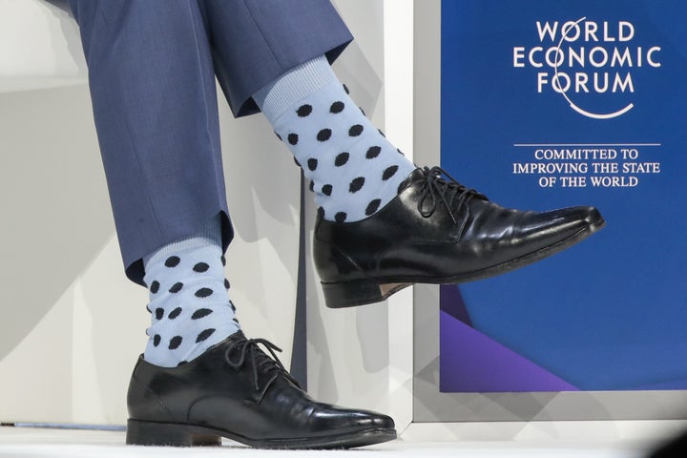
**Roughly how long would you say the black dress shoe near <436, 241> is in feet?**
around 1.0 ft

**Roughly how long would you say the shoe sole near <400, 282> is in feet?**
around 1.0 ft

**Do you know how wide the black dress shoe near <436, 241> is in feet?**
around 0.4 ft

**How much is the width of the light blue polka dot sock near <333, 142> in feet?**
around 0.3 ft

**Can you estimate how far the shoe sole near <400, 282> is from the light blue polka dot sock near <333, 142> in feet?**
around 0.5 ft

